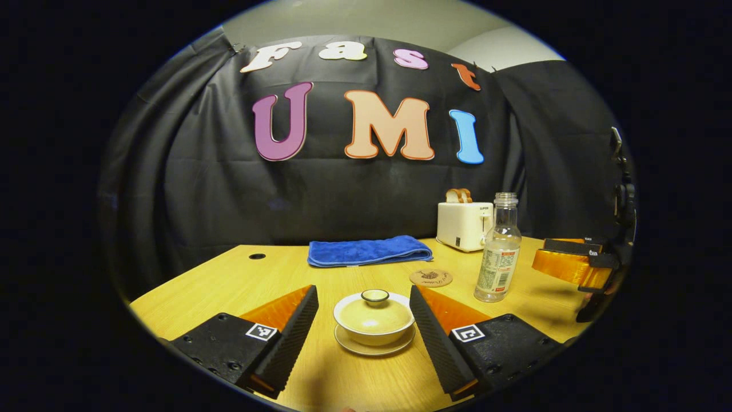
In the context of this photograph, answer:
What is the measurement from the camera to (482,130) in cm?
61.6

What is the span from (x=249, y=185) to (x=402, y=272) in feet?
1.962

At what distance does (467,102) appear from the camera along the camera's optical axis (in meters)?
0.594

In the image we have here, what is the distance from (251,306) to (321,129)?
1.966 ft

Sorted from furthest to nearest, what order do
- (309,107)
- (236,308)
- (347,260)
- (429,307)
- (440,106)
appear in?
(440,106), (309,107), (347,260), (236,308), (429,307)

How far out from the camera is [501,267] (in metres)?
0.195

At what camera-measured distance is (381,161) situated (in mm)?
600

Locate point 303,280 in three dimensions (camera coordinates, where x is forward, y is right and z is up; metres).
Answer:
(0.348, -0.134, -0.172)

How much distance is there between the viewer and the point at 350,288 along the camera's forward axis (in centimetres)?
31.7

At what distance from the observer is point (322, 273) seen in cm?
38.9

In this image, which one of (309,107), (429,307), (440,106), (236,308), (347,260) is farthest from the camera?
(440,106)

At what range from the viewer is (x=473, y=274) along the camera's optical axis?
0.325m

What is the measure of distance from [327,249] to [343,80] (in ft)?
2.281

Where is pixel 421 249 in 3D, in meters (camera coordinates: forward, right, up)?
(0.464, 0.147, -0.122)

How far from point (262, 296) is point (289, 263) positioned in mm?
192

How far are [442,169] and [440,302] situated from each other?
2.019ft

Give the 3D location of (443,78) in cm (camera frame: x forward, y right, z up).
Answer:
(57.1, 35.1, 67.5)

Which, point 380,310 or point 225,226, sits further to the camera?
point 225,226

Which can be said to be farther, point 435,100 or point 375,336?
point 435,100

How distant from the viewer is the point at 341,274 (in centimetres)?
38.7

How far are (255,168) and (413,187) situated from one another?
0.573m

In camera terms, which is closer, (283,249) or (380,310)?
(380,310)

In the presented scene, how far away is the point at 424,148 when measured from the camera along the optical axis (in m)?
0.601
